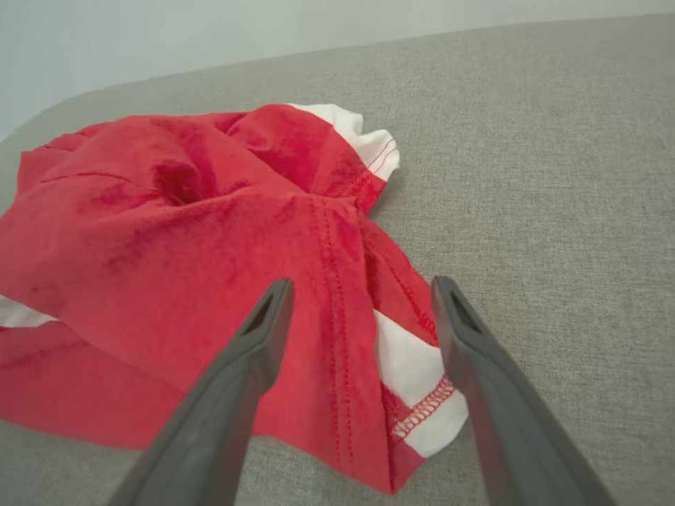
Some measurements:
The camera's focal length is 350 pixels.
Query: Pixel 420,30 is less than 400 mm from camera, true? (Y/N)
Result: N
Query: Pixel 218,410 is less than 91 mm from camera, true? (Y/N)
Result: Y
Query: Pixel 599,456 is less than 200 mm from camera, true? (Y/N)
Result: Y
Query: Pixel 534,155 is less than 400 mm from camera, true? (Y/N)
Result: Y
Query: Pixel 258,26 is less than 350 mm from camera, true? (Y/N)
Result: N
Query: Pixel 261,231 is less than 300 mm from camera, true? (Y/N)
Result: Y
Query: Looking at this photo, what's the depth of pixel 464,211? In mm, please. Roughly is fine. Answer in a sentence.
Result: It's 175 mm away.
Query: How far do you reckon pixel 464,211 is from pixel 534,155? In mm, please. Roughly is fine. Tell me briefly.
Result: ~55 mm
